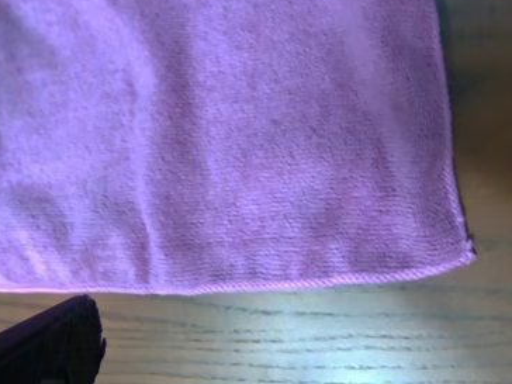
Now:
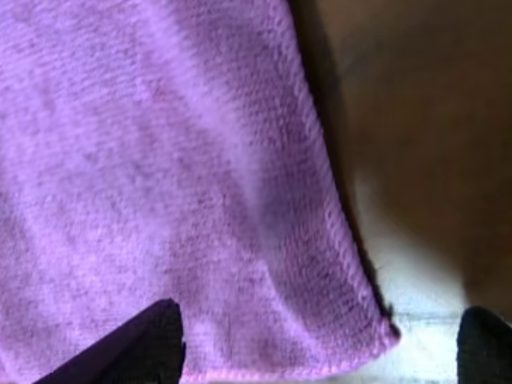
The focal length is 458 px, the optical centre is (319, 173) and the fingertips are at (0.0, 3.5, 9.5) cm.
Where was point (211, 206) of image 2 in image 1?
[364, 158]
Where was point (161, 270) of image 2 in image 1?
[318, 198]
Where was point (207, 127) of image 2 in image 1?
[370, 109]
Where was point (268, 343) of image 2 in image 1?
[385, 254]
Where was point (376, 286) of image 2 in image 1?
[465, 219]
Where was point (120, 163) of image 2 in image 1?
[300, 127]
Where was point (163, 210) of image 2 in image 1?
[330, 158]
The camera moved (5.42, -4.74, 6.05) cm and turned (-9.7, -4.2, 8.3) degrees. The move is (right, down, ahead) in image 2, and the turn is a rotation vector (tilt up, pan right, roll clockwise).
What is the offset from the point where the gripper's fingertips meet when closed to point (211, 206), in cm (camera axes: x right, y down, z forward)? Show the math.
Match in image 1: (364, 158)
Lens distortion: small
Without the rotation = (364, 158) rotated by (9.7, 4.2, -8.3) degrees = (391, 70)
Parallax in x = 391 − 211 = 180 px
Pixels from centre = 391 − 319 = 72 px
Depth = (focal length × move right − pixels from centre × move ahead) ÷ parallax = (458 × 5.42 − 72 × 6.05) ÷ 180 = (2482.36 − 435.6) ÷ 180 = 2046.76 ÷ 180 = 11.4 cm
Right of the camera = (x − centre x) × depth ÷ focal length = (211 − 319) × 11.4 ÷ 458 = -2.7 cm
Down from the camera = (y − centre y) × depth ÷ focal length = (206 − 173) × 11.4 ÷ 458 = 0.8 cm
Offset = (right, down, depth) − fingertips = (-2.7, 0.8, 11.4) − (0.0, 3.5, 9.5) = (-2.7, -2.7, 1.9) cm
Would closing now pinch that exact spot? no
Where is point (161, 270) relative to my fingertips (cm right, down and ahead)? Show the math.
Match in image 1: (318, 198)
Lens distortion: small
Without the rotation = (318, 198) rotated by (9.7, 4.2, -8.3) degrees = (350, 118)
Parallax in x = 350 − 161 = 189 px
Pixels from centre = 350 − 319 = 31 px
Depth = (focal length × move right − pixels from centre × move ahead) ÷ parallax = (458 × 5.42 − 31 × 6.05) ÷ 189 = (2482.36 − 187.55) ÷ 189 = 2294.81 ÷ 189 = 12.1 cm
Right of the camera = (x − centre x) × depth ÷ focal length = (161 − 319) × 12.1 ÷ 458 = -4.2 cm
Down from the camera = (y − centre y) × depth ÷ focal length = (270 − 173) × 12.1 ÷ 458 = 2.6 cm
Offset = (right, down, depth) − fingertips = (-4.2, 2.6, 12.1) − (0.0, 3.5, 9.5) = (-4.2, -0.9, 2.6) cm
Would closing now pinch that exact spot? no
